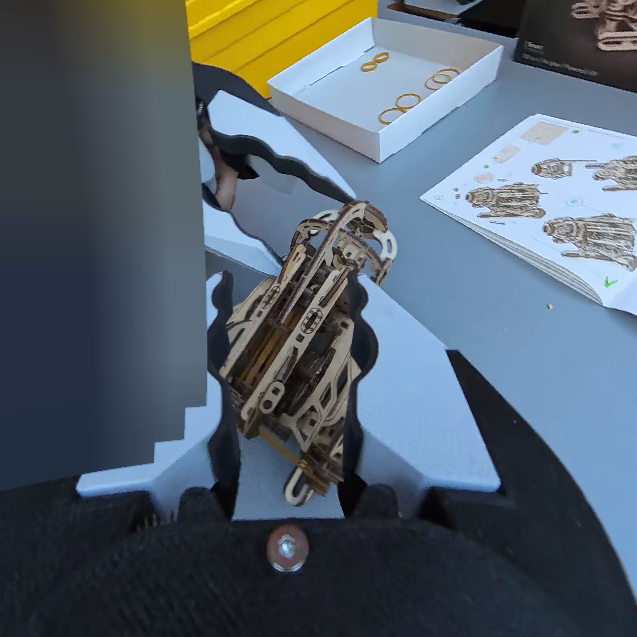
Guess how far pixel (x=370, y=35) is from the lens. About 45 centimeters
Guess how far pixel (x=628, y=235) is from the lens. About 25 centimeters
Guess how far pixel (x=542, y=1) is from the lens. About 33 centimeters
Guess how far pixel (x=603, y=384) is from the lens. About 22 centimeters
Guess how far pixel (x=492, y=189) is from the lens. About 30 centimeters
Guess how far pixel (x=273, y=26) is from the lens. About 38 centimeters
